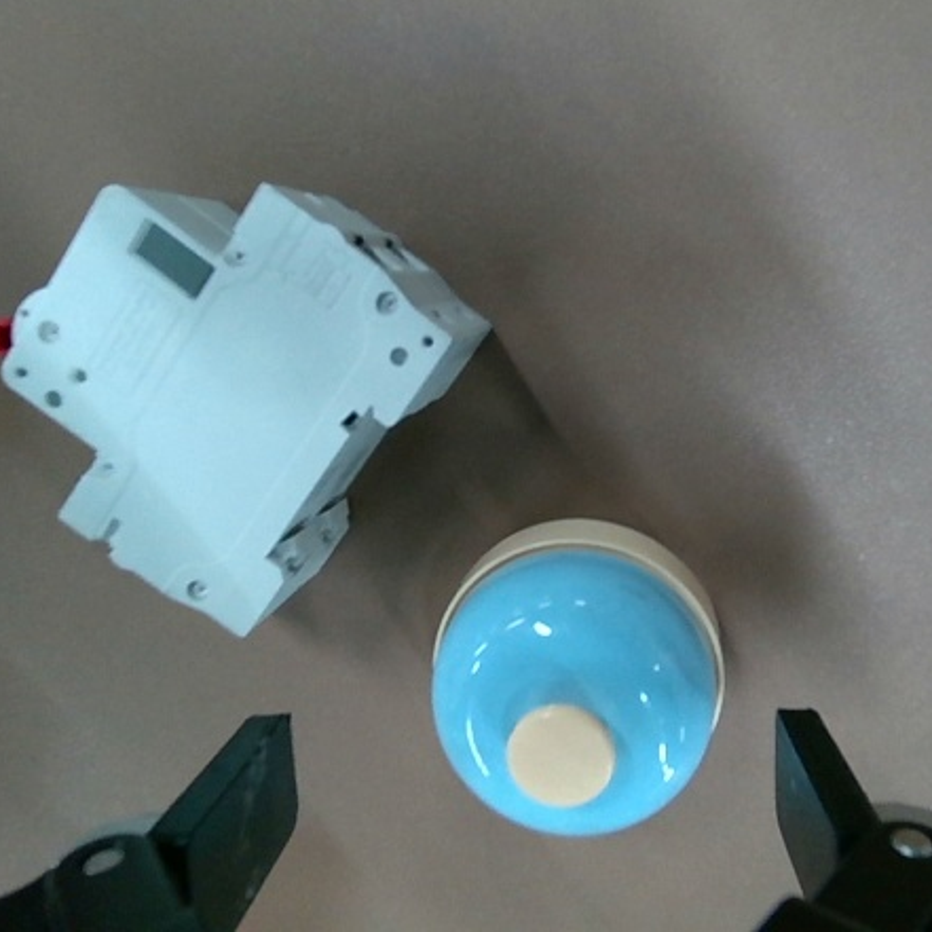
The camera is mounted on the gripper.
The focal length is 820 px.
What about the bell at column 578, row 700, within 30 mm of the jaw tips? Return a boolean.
true
